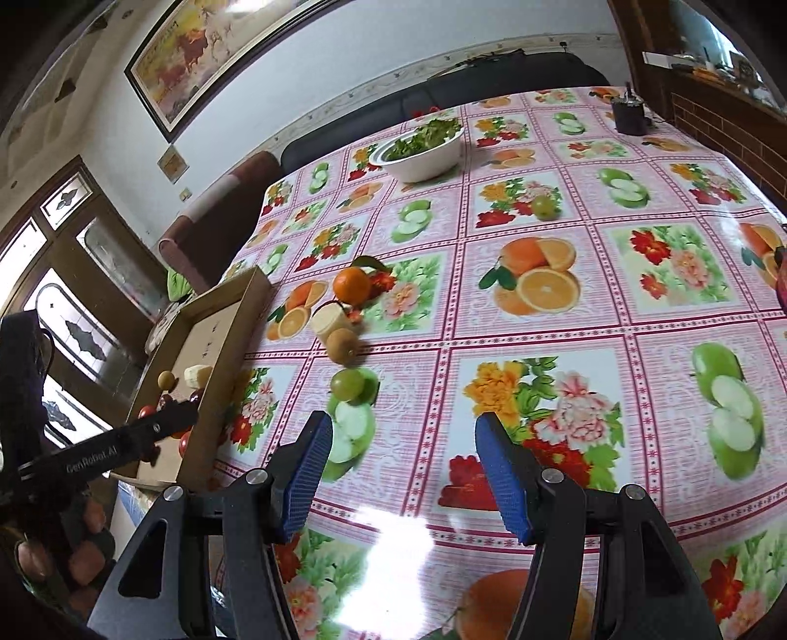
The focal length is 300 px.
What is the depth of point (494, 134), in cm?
40.8
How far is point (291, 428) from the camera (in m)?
0.215
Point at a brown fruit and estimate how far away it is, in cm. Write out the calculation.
Pixel: (343, 345)
Opposite edges: (336, 363), (348, 328)
Apparent size = √((348 - 336)² + (363 - 328)²) = 37 px
True size ≈ 2.7 cm
Distance from the camera = focal length · true size / apparent size = 300 · 2.7 / 37 = 21.9 cm
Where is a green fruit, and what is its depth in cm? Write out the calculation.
Pixel: (348, 381)
Opposite edges: (335, 396), (359, 372)
Apparent size = √((359 - 335)² + (396 - 372)²) = 34 px
True size ≈ 2.4 cm
Distance from the camera = focal length · true size / apparent size = 300 · 2.4 / 34 = 21.2 cm
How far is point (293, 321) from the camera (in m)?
0.307
